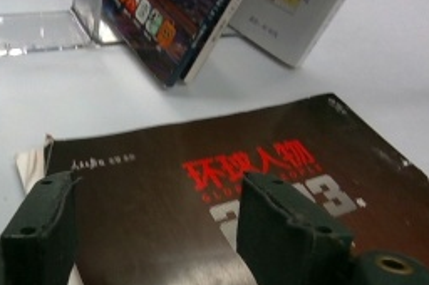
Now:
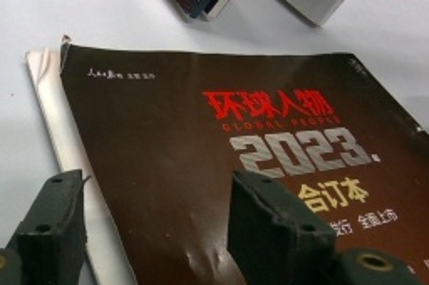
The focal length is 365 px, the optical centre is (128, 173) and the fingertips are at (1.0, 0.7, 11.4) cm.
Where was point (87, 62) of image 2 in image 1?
[70, 155]
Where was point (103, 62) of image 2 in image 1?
[84, 152]
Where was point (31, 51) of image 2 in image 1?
[18, 152]
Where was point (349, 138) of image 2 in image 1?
[332, 185]
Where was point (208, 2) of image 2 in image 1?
[183, 68]
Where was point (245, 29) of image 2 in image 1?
[223, 86]
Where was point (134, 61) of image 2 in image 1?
[115, 144]
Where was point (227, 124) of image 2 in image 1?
[206, 194]
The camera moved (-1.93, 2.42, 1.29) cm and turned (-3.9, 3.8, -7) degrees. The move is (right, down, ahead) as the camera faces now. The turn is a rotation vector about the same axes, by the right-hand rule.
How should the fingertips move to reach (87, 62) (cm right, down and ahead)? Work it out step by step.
In image 1: (70, 155)
Lens distortion: small
Without the rotation = (70, 155) rotated by (3.9, -3.8, 7) degrees = (49, 121)
Parallax in y = 121 − 62 = 59 px
Pixels from centre = 121 − 173 = -52 px
Depth = (focal length × move down − pixels from centre × move ahead) / parallax = (365 × 2.42 − (-52) × 1.29) / 59 = (883.3 − (-67.08)) / 59 = 950.38 / 59 = 16.1 cm
Right of the camera = (x − centre x) × depth / focal length = (87 − 128) × 16.1 / 365 = -1.8 cm
Down from the camera = (y − centre y) × depth / focal length = (62 − 173) × 16.1 / 365 = -4.9 cm
Offset = (right, down, depth) − fingertips = (-1.8, -4.9, 16.1) − (1.0, 0.7, 11.4) = (-2.8, -5.6, 4.7) cm
Would closing now pinch that exact spot? no
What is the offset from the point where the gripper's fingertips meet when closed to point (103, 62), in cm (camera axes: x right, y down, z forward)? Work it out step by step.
In image 1: (84, 152)
Lens distortion: small
Without the rotation = (84, 152) rotated by (3.9, -3.8, 7) degrees = (63, 120)
Parallax in y = 120 − 62 = 58 px
Pixels from centre = 120 − 173 = -53 px
Depth = (focal length × move down − pixels from centre × move ahead) / parallax = (365 × 2.42 − (-53) × 1.29) / 58 = (883.3 − (-68.37)) / 58 = 951.67 / 58 = 16.4 cm
Right of the camera = (x − centre x) × depth / focal length = (103 − 128) × 16.4 / 365 = -1.1 cm
Down from the camera = (y − centre y) × depth / focal length = (62 − 173) × 16.4 / 365 = -5.0 cm
Offset = (right, down, depth) − fingertips = (-1.1, -5.0, 16.4) − (1.0, 0.7, 11.4) = (-2.1, -5.7, 5.0) cm
Would closing now pinch that exact spot? no
